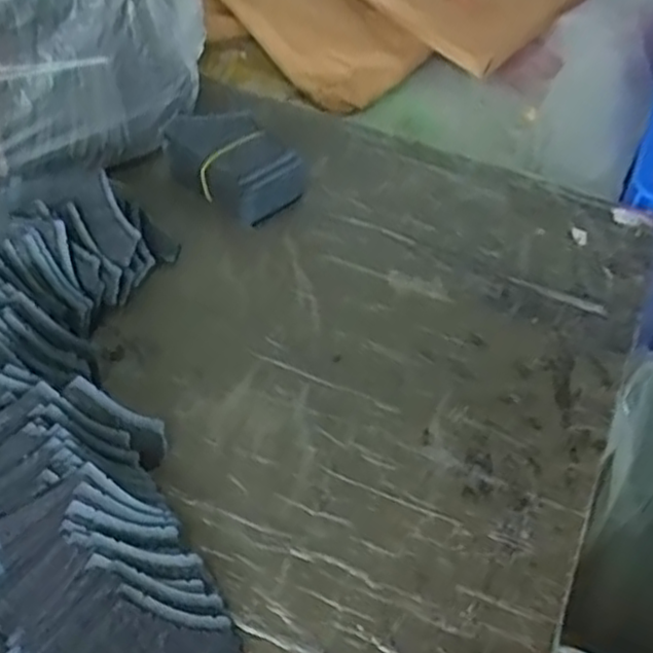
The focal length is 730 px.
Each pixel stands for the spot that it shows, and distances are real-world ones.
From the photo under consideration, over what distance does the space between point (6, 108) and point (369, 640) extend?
0.478m

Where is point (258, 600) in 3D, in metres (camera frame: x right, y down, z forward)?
(-0.039, 0.161, 0.413)

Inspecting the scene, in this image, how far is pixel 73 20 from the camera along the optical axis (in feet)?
1.891

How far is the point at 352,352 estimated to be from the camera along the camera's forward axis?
1.818 feet

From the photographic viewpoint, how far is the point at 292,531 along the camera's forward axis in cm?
44.8

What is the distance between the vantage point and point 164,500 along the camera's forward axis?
42.8 centimetres

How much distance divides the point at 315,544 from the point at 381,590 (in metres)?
0.048

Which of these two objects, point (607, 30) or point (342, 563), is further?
point (607, 30)

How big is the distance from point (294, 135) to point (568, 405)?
1.204ft

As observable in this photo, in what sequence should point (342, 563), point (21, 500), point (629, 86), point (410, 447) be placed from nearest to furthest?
point (21, 500), point (342, 563), point (410, 447), point (629, 86)

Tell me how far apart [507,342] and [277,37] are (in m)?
0.428

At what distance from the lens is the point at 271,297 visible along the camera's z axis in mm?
582

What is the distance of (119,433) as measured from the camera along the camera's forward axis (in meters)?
0.446

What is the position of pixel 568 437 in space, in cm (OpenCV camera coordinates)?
(16.4, 7.8, 51.8)

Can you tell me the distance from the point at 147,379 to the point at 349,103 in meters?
0.436

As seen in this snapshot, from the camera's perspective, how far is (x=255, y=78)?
82.4 cm

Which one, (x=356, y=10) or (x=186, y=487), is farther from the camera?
(x=356, y=10)

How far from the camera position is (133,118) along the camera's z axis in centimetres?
62.9

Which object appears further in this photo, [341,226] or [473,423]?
[341,226]

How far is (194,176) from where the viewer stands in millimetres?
649

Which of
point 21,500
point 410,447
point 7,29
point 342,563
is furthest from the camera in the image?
point 7,29

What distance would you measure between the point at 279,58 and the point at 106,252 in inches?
14.18

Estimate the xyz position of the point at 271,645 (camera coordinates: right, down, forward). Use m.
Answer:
(-0.030, 0.181, 0.395)
